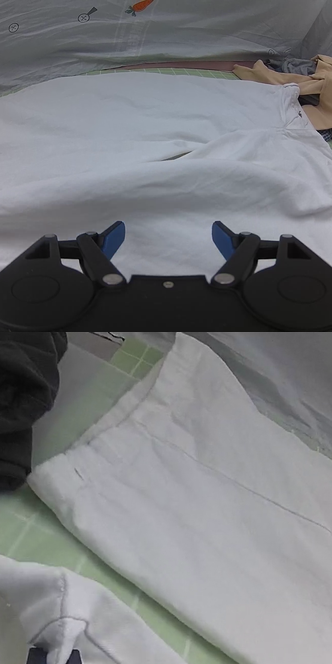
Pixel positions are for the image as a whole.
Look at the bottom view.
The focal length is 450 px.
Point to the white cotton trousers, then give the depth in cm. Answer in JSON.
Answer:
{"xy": [251, 529], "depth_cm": 35.0}

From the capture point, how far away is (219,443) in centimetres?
40.8

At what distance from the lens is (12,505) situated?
0.258 m

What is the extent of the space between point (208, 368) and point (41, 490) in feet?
0.927

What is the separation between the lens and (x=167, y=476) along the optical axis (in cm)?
34.5

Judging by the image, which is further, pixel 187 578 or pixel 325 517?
pixel 325 517

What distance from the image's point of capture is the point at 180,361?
0.463 meters

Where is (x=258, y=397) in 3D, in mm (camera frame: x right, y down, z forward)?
(112, -118, 514)

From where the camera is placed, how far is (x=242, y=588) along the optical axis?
0.302 m

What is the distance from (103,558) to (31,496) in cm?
6.0

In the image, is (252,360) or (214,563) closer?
(214,563)

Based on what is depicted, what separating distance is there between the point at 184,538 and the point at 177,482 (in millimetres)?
54

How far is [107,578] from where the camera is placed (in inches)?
10.08

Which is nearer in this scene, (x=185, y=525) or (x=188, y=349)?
(x=185, y=525)

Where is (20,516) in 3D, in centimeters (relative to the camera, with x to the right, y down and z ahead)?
(-8.6, 1.0, 25.6)

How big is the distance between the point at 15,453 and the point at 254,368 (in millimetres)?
335

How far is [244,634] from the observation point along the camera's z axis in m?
0.275

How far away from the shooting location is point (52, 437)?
317 mm
